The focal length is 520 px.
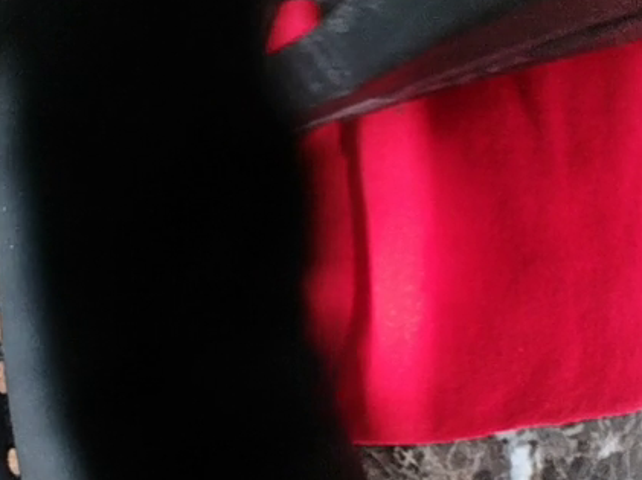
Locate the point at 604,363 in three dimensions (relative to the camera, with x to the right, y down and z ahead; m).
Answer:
(0.057, 0.025, 0.093)

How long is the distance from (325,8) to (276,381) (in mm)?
69

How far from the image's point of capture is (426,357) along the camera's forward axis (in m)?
0.094

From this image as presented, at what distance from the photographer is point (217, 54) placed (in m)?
0.097

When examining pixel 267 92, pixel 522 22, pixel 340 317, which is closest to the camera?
pixel 522 22

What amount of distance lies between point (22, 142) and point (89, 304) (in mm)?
40

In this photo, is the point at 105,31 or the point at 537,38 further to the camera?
the point at 105,31

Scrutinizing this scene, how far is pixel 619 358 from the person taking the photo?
93 millimetres

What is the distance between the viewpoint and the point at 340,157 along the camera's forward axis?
94 mm

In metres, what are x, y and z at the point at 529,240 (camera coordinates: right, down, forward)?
(0.039, 0.000, 0.094)

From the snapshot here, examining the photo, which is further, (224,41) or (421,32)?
(224,41)

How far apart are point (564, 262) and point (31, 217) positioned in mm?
112

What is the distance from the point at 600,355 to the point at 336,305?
0.055m

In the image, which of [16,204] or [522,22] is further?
[16,204]

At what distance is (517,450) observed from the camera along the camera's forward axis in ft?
0.331

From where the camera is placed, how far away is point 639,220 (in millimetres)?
92

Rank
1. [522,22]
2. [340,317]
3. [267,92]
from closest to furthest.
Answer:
1. [522,22]
2. [267,92]
3. [340,317]

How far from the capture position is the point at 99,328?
0.103 m

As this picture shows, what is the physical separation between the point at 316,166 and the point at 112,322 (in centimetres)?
5.4

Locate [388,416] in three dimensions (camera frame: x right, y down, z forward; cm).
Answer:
(1.3, 3.4, 9.5)

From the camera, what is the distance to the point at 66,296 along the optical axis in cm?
10.3

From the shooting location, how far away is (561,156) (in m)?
0.092

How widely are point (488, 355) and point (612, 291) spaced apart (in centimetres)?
2.8
